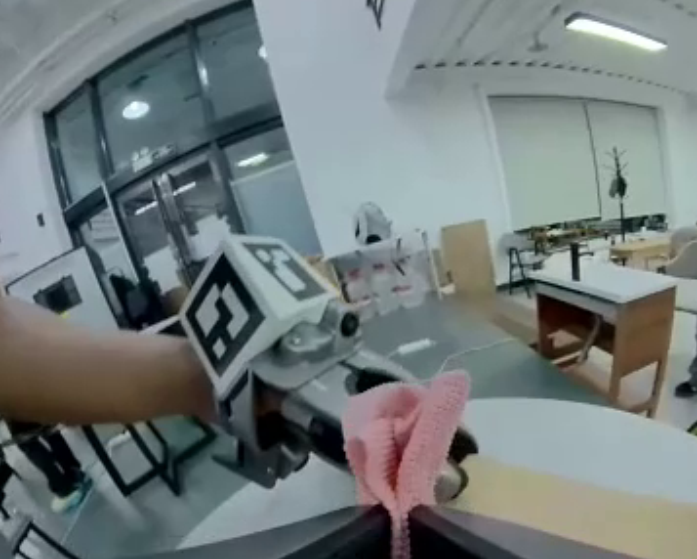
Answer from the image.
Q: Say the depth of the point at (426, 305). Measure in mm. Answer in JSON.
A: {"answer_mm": 3130}
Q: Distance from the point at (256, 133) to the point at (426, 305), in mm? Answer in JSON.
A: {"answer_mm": 3053}
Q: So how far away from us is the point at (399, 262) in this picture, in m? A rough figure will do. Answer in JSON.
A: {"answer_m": 3.23}
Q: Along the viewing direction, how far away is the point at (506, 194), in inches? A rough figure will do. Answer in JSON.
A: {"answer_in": 144}
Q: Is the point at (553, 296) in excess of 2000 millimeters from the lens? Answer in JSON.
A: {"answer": false}
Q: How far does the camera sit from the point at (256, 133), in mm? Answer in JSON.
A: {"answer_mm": 3830}
